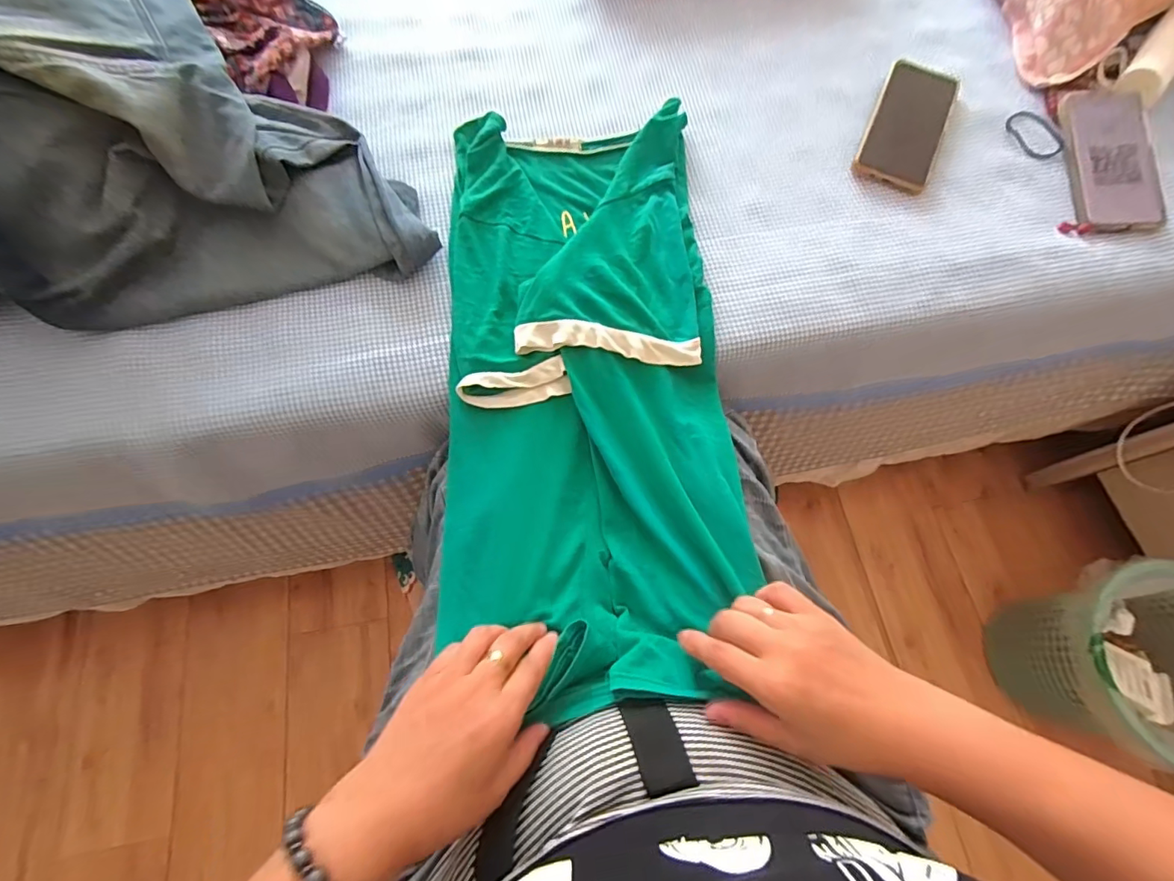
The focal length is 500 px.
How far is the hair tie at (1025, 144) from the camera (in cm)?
55.3
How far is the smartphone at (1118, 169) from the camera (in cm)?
52.9
